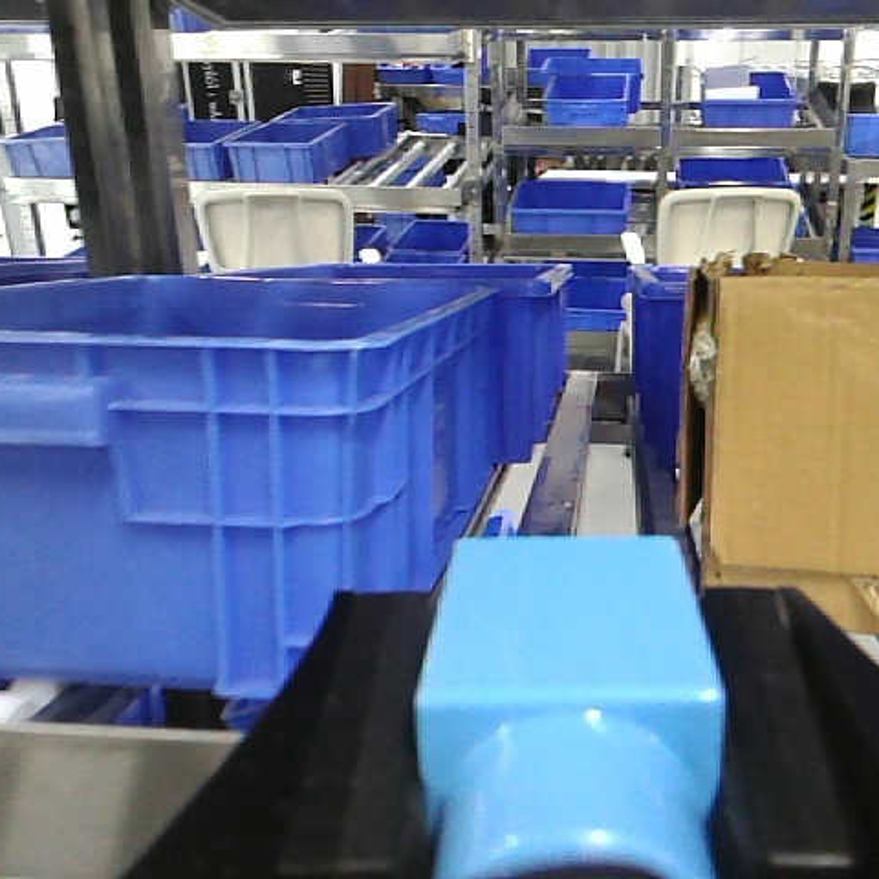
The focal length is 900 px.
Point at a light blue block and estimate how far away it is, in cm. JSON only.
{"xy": [572, 696], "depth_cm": 8.6}
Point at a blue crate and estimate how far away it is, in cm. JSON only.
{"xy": [215, 453], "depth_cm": 39.0}
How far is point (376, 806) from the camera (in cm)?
7.5
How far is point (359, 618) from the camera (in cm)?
10.3
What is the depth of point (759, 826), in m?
0.08
